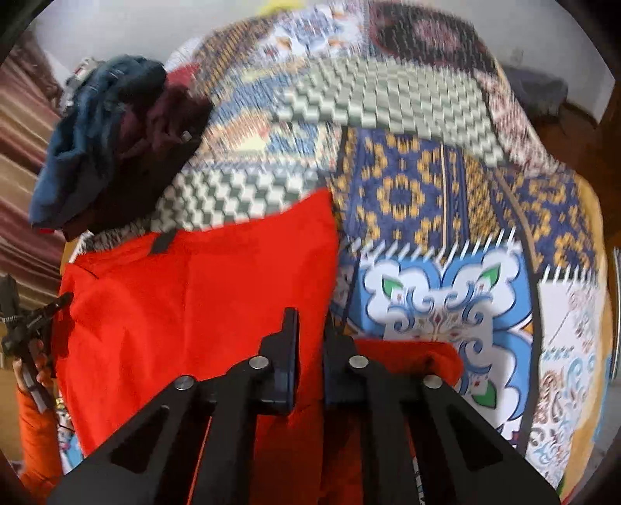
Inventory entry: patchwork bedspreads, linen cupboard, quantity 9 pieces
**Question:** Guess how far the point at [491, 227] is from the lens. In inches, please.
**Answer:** 5.7

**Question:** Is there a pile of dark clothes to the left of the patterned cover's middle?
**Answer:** Yes, a pile of dark clothes is on the left side.

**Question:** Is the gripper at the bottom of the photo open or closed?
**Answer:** Slightly open

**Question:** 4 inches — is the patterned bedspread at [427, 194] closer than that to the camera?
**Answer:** no

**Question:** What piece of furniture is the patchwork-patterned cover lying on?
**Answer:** Bed

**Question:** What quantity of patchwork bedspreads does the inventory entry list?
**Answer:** The entry lists 9 pieces.

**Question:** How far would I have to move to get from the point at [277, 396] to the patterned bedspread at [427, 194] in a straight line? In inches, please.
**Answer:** 7.4

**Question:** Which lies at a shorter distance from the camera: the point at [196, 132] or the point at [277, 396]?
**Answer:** point at [277, 396]

